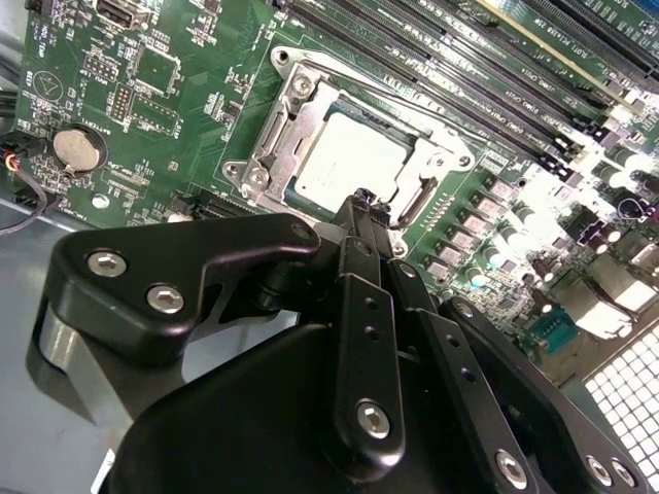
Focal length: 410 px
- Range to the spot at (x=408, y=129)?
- 179 mm
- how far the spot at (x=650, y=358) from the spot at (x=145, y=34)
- 266 mm
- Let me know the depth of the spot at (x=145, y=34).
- 163 mm
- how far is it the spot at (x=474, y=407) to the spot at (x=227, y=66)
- 157 mm
